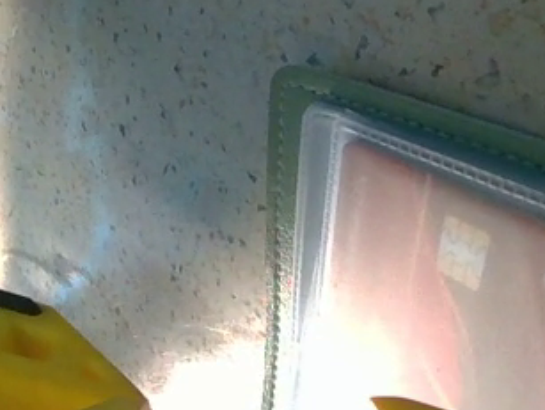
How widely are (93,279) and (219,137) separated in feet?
0.379

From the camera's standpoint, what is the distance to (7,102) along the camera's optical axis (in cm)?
28.6

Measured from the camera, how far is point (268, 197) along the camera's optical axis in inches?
6.47

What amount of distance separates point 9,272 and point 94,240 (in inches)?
4.76

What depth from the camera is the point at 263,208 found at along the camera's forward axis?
0.168m

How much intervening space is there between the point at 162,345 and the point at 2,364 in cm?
10.9

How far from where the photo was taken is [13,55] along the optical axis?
26.9 cm

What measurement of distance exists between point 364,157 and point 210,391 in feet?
0.383

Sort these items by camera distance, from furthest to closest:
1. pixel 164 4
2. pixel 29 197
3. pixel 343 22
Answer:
pixel 29 197 > pixel 164 4 > pixel 343 22

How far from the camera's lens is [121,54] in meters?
0.201

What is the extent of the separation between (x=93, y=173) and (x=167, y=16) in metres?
0.080

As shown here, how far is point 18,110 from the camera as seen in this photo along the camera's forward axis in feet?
0.918

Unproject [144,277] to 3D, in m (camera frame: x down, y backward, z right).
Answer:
(0.024, -0.229, -0.042)

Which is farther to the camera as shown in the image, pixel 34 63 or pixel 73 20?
pixel 34 63

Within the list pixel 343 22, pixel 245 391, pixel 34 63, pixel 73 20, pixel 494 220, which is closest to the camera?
pixel 494 220

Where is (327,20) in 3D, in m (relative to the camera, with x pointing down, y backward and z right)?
(-0.036, -0.134, 0.011)

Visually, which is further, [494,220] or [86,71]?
[86,71]

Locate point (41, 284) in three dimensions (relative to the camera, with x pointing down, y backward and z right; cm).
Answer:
(3.7, -31.7, -10.6)

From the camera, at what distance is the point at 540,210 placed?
10.2 centimetres

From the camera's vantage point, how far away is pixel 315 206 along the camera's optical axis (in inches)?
5.47

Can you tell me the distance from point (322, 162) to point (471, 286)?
37 mm

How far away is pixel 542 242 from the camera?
0.102m

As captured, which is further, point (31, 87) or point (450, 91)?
point (31, 87)
